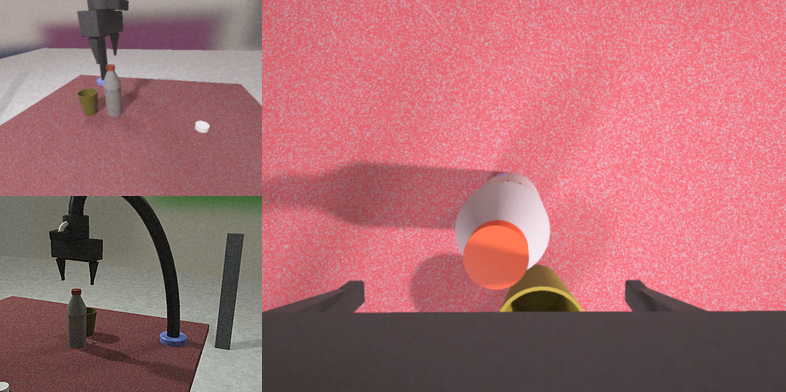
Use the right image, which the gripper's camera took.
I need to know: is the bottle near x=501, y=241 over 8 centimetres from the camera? yes
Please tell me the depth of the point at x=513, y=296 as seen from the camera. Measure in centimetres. 25.9
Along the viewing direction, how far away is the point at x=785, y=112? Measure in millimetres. 326
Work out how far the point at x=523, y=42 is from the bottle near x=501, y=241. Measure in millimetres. 230
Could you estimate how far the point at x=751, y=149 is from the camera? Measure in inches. 13.0
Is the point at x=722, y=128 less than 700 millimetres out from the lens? yes
